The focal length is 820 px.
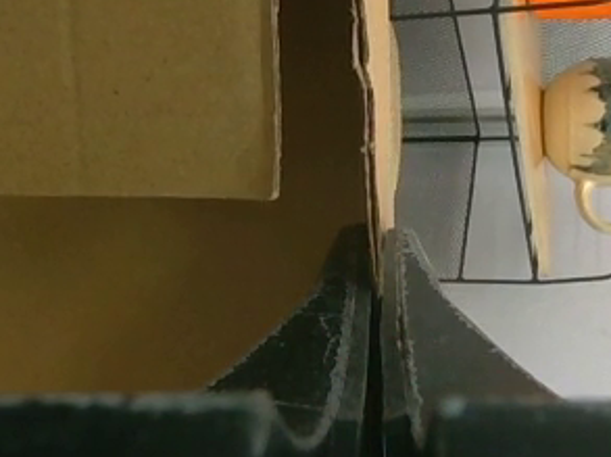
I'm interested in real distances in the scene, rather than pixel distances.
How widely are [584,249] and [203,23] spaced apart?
2.132ft

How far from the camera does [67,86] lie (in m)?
0.115

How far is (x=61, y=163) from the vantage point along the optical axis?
118mm

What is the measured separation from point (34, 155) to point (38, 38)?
0.054 ft

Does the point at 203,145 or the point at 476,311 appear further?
the point at 476,311

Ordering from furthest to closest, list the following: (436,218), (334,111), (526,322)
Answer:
(436,218)
(526,322)
(334,111)

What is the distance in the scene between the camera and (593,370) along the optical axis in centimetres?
64.2

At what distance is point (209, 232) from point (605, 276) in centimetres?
58.2

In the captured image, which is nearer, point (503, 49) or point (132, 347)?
point (132, 347)

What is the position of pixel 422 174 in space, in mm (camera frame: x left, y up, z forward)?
(-112, 52, 773)

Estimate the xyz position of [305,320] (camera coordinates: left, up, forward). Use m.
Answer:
(0.000, -0.011, 0.100)

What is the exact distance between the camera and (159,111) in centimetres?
11.1

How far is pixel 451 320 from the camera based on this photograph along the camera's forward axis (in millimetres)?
98

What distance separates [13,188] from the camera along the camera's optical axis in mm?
121

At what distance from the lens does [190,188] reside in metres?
0.112

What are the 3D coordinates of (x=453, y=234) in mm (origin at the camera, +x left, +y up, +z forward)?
(-133, -5, 727)

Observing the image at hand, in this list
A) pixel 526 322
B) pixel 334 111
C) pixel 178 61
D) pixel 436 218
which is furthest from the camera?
pixel 436 218

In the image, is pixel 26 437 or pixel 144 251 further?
pixel 144 251

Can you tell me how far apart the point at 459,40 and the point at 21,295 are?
578mm

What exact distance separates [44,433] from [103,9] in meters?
0.085

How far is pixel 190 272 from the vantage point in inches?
6.71

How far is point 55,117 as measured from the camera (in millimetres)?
116
